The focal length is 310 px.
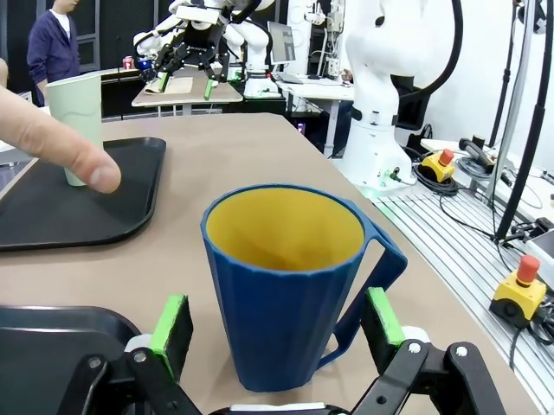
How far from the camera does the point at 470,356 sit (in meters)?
0.081

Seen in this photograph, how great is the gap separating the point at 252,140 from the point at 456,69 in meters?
2.901

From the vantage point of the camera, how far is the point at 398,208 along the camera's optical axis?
2.315ft

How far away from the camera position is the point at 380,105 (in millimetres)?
675

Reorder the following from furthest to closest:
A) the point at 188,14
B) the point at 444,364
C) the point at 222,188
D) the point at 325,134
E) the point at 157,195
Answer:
the point at 325,134, the point at 188,14, the point at 222,188, the point at 157,195, the point at 444,364

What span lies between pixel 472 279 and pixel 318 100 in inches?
63.74

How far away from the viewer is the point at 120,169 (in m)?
0.458

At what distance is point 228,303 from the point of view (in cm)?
13.4

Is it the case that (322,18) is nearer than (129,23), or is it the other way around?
(322,18)

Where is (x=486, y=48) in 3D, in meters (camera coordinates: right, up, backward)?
(1.871, 1.457, -2.052)

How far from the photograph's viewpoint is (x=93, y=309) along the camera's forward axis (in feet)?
0.674

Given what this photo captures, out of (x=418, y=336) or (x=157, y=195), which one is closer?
(x=418, y=336)

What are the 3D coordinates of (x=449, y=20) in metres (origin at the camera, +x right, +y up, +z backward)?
(1.686, 1.872, -2.296)

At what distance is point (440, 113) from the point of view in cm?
285.1

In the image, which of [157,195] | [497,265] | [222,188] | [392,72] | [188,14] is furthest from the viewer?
[392,72]

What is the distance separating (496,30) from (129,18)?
4.505m

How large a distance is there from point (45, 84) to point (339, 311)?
2.223m

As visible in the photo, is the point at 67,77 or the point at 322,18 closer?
the point at 67,77

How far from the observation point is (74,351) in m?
0.180

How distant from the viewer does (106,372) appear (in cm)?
8.1

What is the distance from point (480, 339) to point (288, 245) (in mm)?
192

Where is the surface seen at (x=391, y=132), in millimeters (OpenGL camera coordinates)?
(281, 195, -710)

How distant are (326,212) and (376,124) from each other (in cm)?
59.3
